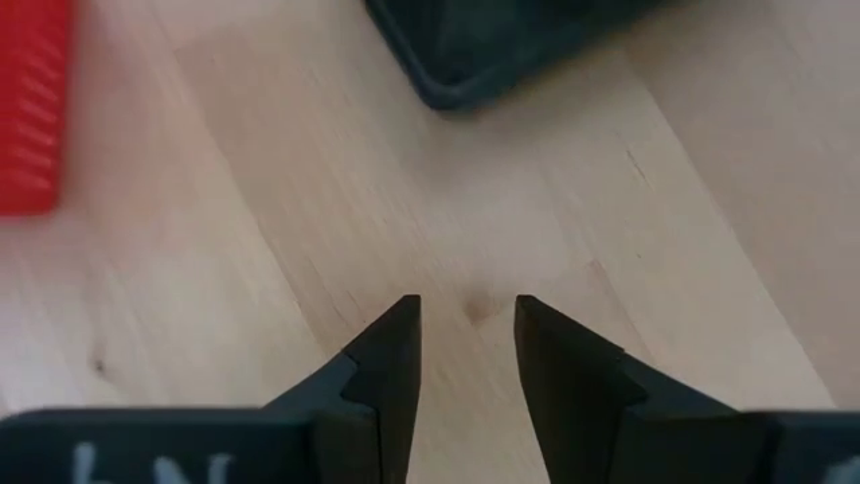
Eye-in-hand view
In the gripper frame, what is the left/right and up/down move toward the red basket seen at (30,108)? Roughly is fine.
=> Left: 13 cm, up: 5 cm
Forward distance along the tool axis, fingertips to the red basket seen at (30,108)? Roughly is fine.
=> 4 cm
